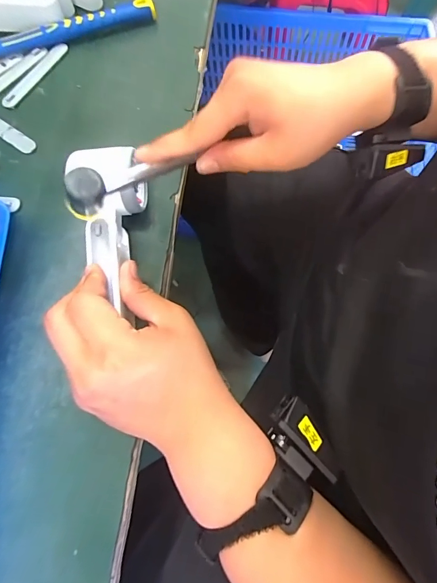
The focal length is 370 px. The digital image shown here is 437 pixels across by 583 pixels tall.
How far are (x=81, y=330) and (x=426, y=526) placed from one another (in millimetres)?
227

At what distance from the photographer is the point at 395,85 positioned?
9.57 inches

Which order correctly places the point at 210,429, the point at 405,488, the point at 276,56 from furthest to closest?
the point at 276,56 > the point at 210,429 > the point at 405,488

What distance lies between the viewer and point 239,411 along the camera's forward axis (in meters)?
0.294

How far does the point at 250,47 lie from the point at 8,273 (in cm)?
88.4

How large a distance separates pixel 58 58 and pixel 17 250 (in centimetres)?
21.7

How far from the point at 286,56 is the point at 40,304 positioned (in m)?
0.954

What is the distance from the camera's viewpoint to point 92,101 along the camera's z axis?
1.248 feet

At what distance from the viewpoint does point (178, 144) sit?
0.844 ft

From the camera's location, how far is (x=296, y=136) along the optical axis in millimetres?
242

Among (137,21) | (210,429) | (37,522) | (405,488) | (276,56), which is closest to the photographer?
(405,488)

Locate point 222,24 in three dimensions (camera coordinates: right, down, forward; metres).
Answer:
(0.013, -0.672, 0.837)

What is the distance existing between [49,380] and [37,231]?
133 mm

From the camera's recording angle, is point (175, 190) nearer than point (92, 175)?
No

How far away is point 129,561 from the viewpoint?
1.261ft

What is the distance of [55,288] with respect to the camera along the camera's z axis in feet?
1.143

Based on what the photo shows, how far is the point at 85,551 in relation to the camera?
1.026 feet

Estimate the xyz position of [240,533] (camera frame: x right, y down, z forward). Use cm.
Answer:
(1.8, 15.0, 26.5)

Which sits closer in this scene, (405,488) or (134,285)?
(405,488)

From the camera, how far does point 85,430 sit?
324 millimetres

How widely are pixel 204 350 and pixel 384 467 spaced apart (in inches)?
5.68

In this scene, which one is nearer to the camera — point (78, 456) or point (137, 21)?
point (78, 456)

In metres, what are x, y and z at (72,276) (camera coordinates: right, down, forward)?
(-0.125, -0.018, 0.347)
